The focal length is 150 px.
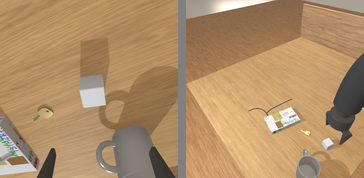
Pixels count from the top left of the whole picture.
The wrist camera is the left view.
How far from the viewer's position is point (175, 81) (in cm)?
20.3

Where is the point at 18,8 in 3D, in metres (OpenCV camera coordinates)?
(-0.070, -0.081, 0.149)

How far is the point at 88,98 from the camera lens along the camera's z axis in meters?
0.181

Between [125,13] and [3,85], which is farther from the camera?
[3,85]

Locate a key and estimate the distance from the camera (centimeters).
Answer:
[43,113], 23.3 centimeters

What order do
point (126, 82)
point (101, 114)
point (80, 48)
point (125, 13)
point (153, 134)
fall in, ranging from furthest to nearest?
point (153, 134), point (101, 114), point (126, 82), point (80, 48), point (125, 13)

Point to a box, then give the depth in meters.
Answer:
(2, 145), 0.252 meters

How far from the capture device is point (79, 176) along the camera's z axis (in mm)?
375

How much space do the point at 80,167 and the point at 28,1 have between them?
0.342 metres

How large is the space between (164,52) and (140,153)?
0.151 meters

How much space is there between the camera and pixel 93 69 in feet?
0.625

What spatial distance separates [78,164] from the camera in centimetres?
33.8

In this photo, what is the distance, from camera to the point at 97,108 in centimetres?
23.3

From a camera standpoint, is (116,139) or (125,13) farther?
(116,139)

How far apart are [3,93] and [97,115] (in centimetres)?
14.4

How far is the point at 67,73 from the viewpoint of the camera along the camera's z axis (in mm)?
194

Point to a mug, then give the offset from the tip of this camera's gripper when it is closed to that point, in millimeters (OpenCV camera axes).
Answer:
(129, 153), offset (50, 48, 99)

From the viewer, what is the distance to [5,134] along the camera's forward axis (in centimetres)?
23.5

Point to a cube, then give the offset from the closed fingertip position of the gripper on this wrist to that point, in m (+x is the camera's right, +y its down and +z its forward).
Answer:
[92, 91], offset (-0.008, -0.051, 0.049)

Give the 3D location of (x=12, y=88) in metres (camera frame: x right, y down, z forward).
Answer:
(-0.106, -0.001, 0.207)

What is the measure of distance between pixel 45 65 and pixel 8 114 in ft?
0.370
